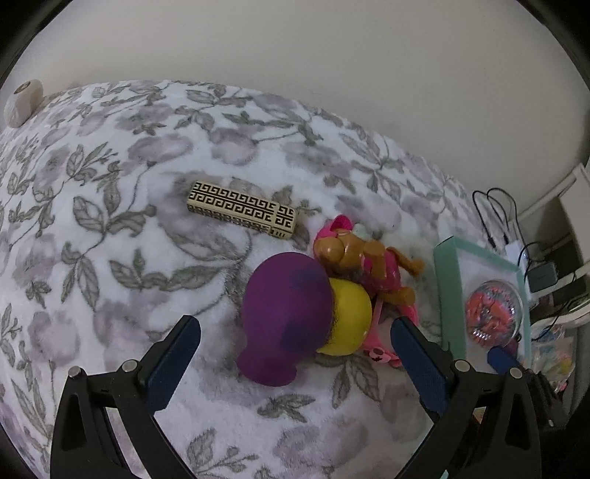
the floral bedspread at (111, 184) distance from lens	5.6 inches
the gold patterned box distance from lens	6.0 inches
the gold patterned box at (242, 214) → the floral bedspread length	5.0 inches
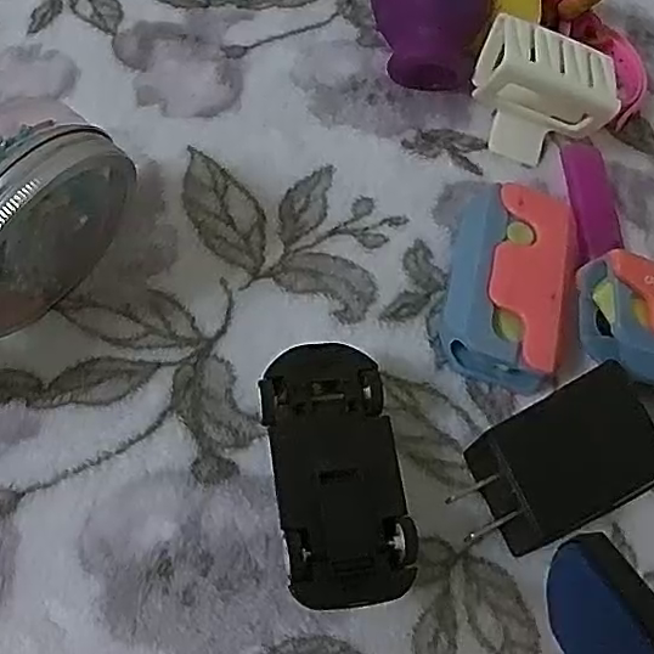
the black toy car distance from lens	7.6 inches
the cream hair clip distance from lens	9.6 inches
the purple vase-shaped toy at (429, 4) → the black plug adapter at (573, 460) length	6.9 inches
